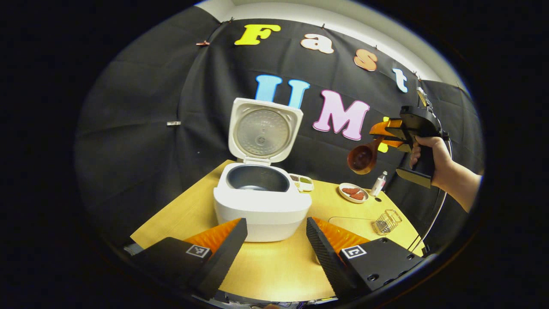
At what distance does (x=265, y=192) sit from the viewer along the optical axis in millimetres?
303

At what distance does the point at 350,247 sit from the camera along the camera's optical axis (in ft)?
0.222

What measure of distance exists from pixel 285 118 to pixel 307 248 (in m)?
0.488

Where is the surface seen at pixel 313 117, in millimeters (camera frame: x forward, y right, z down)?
(793, 244, -281)

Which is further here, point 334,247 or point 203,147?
point 203,147

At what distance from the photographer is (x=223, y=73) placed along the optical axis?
711 mm

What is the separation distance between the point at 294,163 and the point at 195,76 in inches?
39.40

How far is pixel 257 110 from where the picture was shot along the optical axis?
0.428 m

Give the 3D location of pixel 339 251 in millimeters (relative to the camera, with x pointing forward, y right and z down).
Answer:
(68, 47, 77)

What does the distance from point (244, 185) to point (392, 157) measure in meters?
1.135

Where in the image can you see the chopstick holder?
(386,221)

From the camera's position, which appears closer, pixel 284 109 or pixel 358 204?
pixel 284 109

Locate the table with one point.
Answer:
(266, 275)

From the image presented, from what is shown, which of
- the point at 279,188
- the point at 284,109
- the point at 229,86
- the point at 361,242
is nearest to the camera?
the point at 361,242

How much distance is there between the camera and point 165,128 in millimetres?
653

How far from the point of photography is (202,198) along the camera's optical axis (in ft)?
1.499

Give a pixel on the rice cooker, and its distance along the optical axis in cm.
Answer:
(262, 201), 27.3 cm

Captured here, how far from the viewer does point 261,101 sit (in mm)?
426

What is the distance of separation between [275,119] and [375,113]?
0.780m

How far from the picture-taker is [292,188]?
0.415 m
